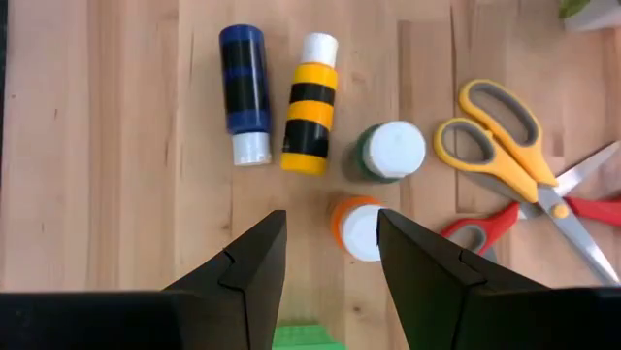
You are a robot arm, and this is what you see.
Question: A speaker who always confuses left and right asks for 'the right one' of the orange bottle located at (361, 228) and the dark blue tube located at (245, 92) in this picture. Which do they actually want, the dark blue tube located at (245, 92) or the orange bottle located at (361, 228)?
Answer: The dark blue tube

Question: Would pushing the orange bottle located at (361, 228) away from the dark blue tube located at (245, 92) send it rightward in this image?
Answer: Yes

Question: If the yellow-and-black tube located at (310, 104) and the green bottle located at (388, 151) were towed in a line straight toward the camera, would the green bottle located at (388, 151) be in front?
Answer: Yes

